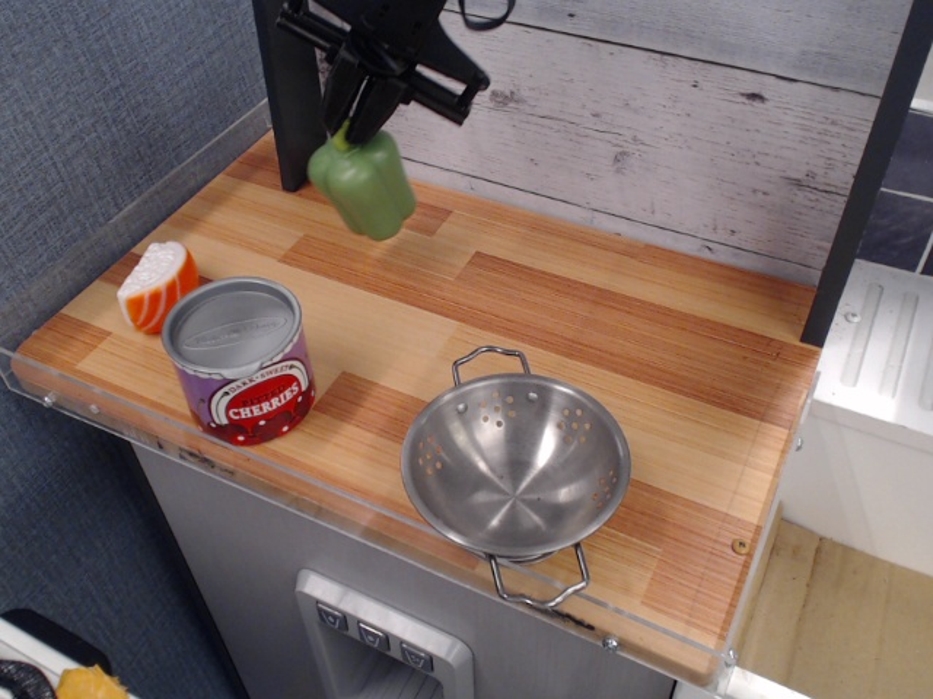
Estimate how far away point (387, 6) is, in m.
0.394
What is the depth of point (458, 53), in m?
0.429
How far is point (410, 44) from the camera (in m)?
0.407
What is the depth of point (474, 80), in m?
0.425
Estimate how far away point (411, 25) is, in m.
0.399
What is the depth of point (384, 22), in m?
0.401
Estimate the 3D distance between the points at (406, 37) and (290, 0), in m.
0.058
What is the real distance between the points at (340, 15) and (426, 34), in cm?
4.1
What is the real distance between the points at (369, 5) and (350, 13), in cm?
1.4
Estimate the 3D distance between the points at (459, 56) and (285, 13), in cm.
8.4
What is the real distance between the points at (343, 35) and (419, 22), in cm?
4.7
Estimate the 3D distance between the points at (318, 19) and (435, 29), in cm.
5.6
